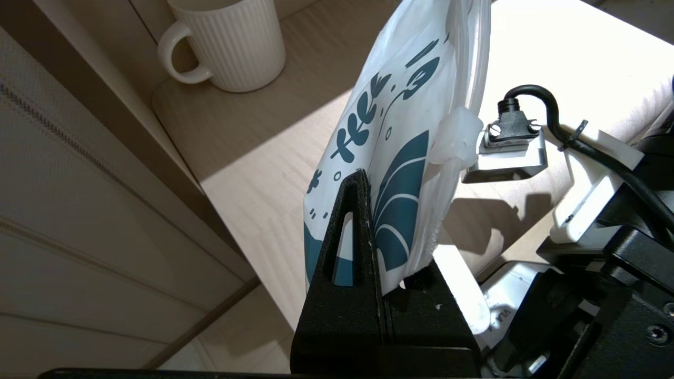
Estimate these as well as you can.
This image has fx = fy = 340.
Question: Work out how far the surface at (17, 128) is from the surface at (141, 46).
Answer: roughly 16.9 centimetres

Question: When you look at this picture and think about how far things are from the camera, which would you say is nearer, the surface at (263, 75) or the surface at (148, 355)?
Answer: the surface at (263, 75)

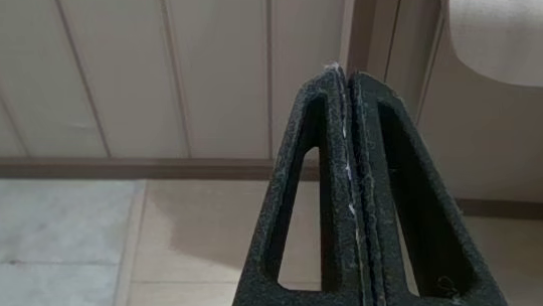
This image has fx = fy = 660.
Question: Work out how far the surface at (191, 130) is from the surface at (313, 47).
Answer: roughly 31.4 centimetres

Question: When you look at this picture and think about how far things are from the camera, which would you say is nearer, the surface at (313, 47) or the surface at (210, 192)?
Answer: the surface at (313, 47)

